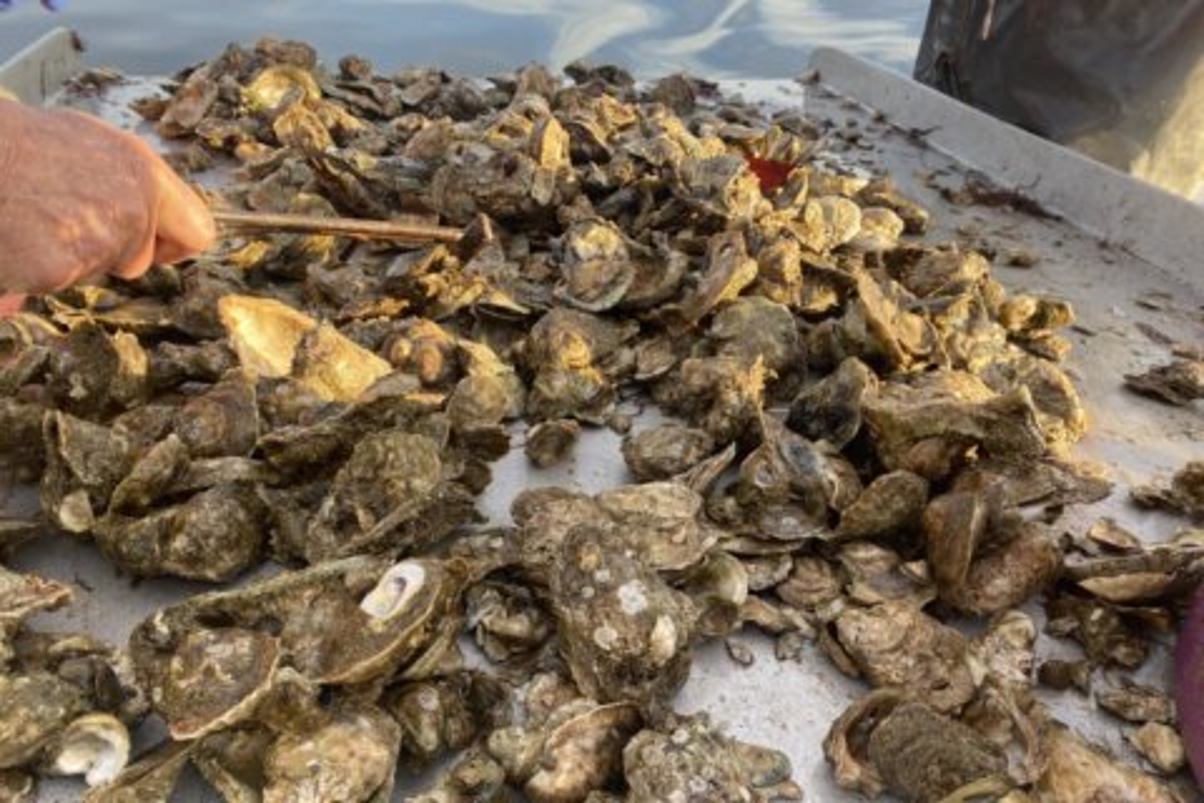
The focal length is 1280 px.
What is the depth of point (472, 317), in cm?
67.2
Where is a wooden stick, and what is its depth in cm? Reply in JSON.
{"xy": [339, 227], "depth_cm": 68.2}
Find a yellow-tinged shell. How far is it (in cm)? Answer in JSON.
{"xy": [297, 347], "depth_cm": 59.4}
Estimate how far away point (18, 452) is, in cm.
53.9
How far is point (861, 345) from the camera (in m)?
0.620
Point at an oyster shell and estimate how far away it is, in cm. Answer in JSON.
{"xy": [618, 623], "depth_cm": 45.5}
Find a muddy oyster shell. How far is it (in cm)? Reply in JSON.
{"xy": [294, 636], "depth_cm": 45.4}
